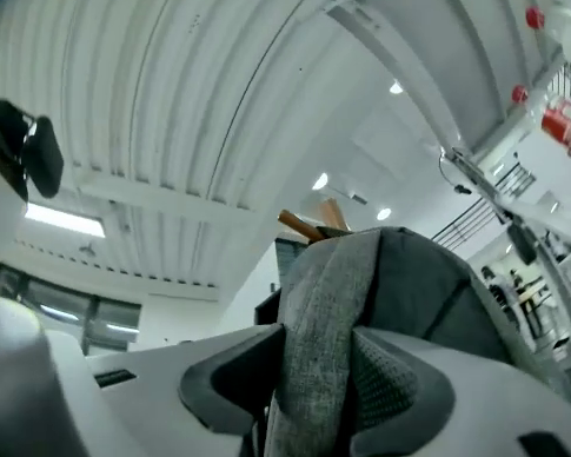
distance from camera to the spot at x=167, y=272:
239 cm
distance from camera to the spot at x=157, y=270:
233 cm
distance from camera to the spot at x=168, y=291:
267 cm
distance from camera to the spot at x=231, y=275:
230 cm
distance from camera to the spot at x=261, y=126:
128 cm
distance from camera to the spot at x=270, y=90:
110 cm
